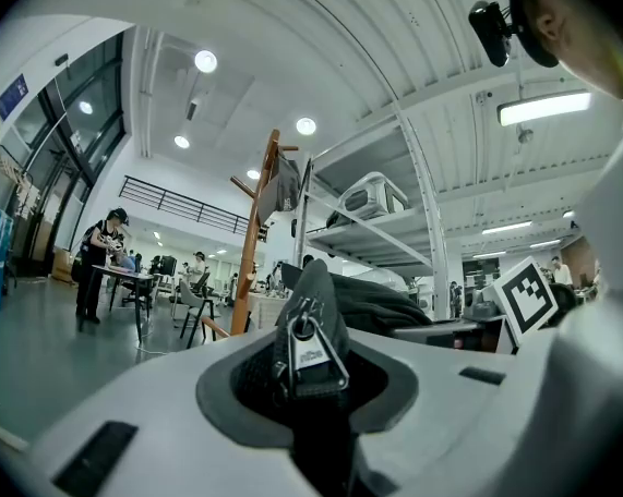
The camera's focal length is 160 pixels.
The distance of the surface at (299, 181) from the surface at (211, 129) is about 4.84m.
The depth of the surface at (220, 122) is 3.20m.
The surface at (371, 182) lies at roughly 0.61m from the camera.
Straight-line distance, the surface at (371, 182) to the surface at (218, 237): 5.53m.
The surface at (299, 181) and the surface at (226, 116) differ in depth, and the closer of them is the surface at (299, 181).
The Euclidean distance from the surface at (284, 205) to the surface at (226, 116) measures 4.50m.
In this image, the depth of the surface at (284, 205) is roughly 0.48m.
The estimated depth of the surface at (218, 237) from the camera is 5.02m.
